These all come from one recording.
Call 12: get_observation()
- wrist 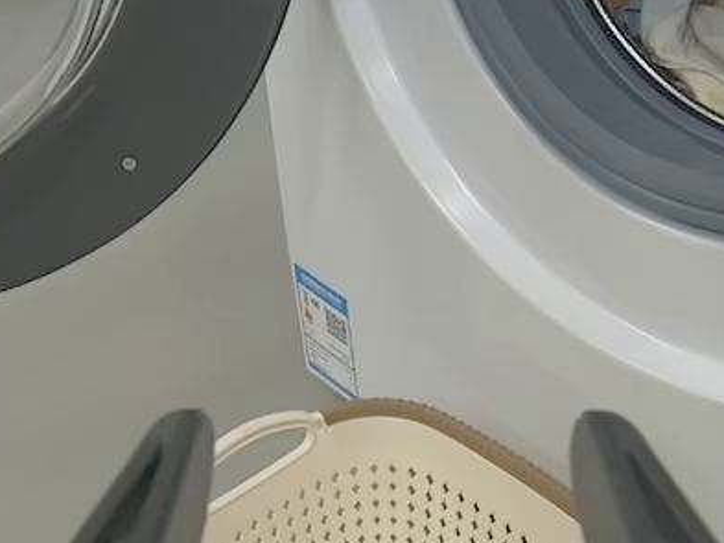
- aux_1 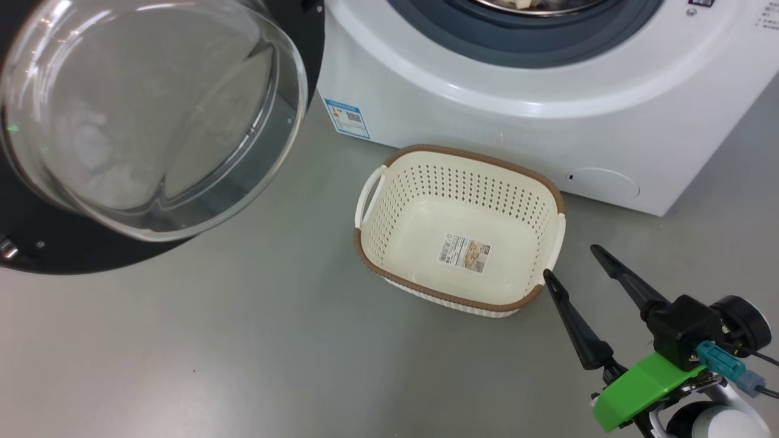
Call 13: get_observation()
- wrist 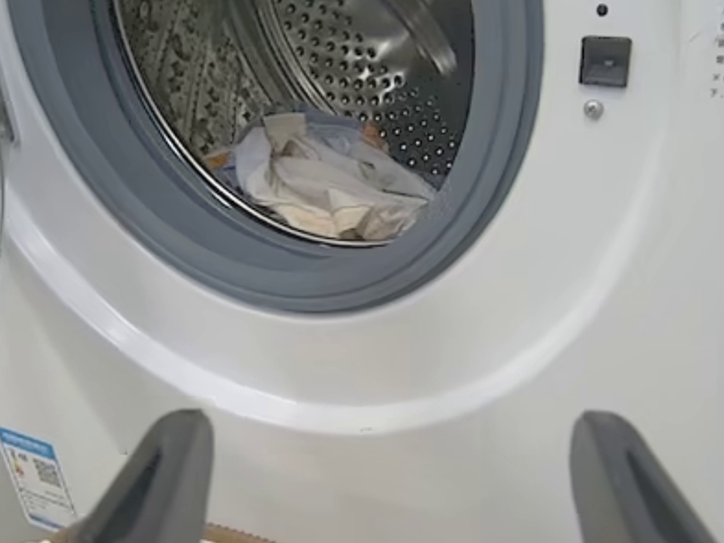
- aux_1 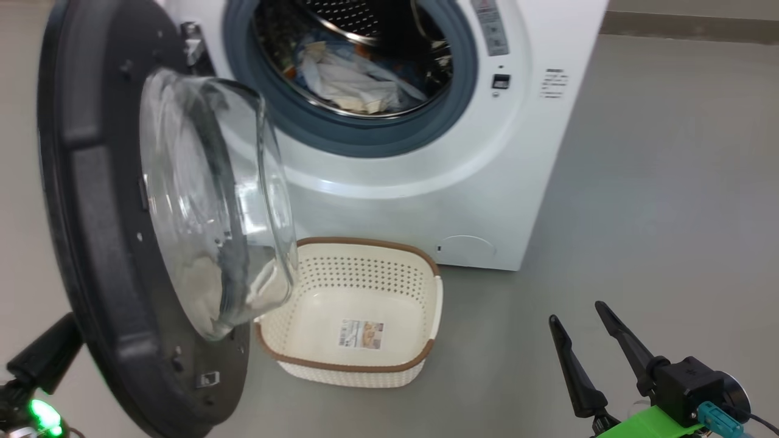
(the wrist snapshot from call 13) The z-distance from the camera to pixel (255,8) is 813 mm.
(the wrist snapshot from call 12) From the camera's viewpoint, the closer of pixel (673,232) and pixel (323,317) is pixel (673,232).
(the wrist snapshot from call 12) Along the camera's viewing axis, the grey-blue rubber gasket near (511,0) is 445 mm out.
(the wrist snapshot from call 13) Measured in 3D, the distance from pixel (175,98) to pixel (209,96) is 55 mm.
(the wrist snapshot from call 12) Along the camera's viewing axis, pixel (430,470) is 553 mm out.
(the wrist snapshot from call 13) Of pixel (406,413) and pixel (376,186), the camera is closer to pixel (406,413).
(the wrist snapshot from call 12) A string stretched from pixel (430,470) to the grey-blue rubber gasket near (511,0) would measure 278 mm.
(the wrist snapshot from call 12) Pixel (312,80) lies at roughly 558 mm from the camera.
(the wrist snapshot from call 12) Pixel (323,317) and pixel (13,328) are 324 mm apart.
